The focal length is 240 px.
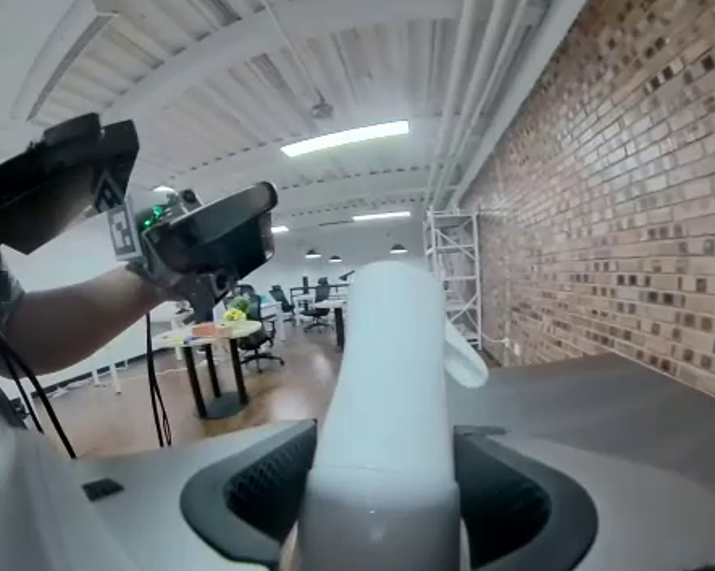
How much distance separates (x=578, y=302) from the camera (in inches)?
40.60

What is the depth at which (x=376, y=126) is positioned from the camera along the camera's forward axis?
73.55 inches

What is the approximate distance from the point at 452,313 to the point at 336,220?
299.3 centimetres

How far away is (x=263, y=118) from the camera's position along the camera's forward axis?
241.2cm

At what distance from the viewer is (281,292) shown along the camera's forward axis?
522.7 cm

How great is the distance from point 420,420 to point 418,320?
0.148 feet

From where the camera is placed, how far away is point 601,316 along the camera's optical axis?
0.842 meters

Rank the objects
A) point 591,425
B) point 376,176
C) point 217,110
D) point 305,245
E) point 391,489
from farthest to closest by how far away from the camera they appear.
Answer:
point 305,245
point 376,176
point 217,110
point 591,425
point 391,489

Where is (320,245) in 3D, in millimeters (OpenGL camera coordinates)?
(-792, 841, -5145)

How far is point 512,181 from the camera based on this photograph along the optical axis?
178.8 cm

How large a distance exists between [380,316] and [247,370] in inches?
134.41

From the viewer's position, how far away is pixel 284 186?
450.8 centimetres

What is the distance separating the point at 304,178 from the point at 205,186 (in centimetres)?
167.5

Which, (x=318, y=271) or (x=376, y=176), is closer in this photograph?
(x=376, y=176)

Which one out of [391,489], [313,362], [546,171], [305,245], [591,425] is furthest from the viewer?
[305,245]

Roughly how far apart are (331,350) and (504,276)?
2.630 meters

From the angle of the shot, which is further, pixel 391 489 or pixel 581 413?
pixel 581 413

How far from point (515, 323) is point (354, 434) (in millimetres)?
2332

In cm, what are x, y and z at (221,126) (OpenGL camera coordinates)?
(-160.6, 184.6, -241.2)

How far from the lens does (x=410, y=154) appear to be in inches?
138.78

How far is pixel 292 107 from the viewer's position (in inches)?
90.05

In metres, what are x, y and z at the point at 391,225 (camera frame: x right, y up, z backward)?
(0.690, 1.264, -4.940)

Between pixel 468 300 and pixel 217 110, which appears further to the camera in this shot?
pixel 468 300
